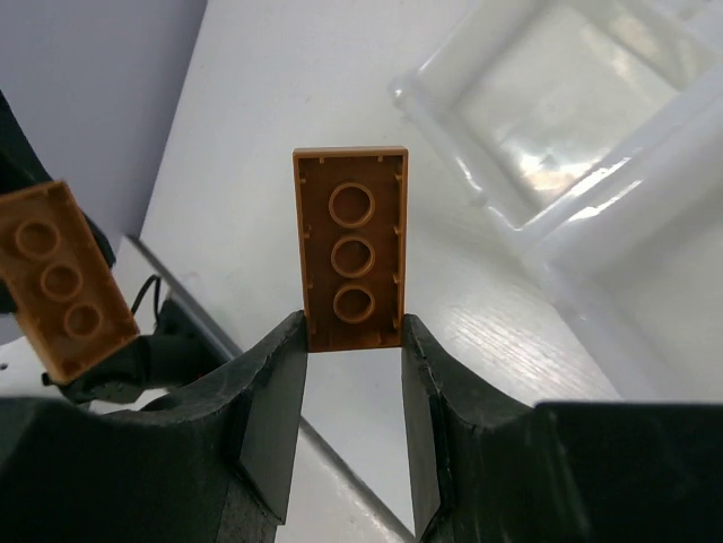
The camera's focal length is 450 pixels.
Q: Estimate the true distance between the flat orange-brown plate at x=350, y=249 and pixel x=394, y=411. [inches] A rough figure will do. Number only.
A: 10
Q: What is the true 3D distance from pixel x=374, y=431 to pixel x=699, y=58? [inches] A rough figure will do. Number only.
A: 12
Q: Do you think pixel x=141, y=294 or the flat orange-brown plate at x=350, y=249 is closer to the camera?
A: flat orange-brown plate at x=350, y=249
